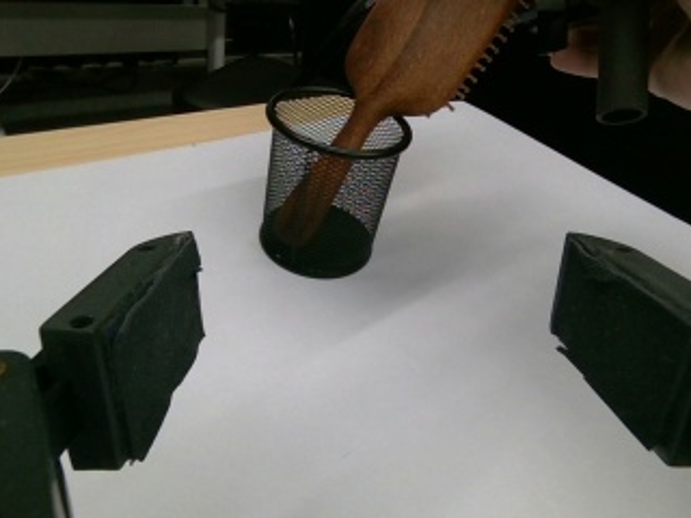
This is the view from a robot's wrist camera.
The z-distance from the camera to the cup at pixel (x=333, y=203) is twenty-eight centimetres.
Seen from the camera, the spot at (x=614, y=78) lies at a depth of twenty-four centimetres.
The depth of the brush at pixel (x=409, y=55) is twenty-eight centimetres.
When the spot at (x=558, y=182) and the spot at (x=186, y=108) are compared by camera distance, the farther is the spot at (x=186, y=108).
In terms of distance to the camera, between the spot at (x=197, y=167) and the spot at (x=445, y=76) the larger belongs to the spot at (x=197, y=167).
Measured from the camera, the spot at (x=599, y=193) is fifty-one centimetres away.
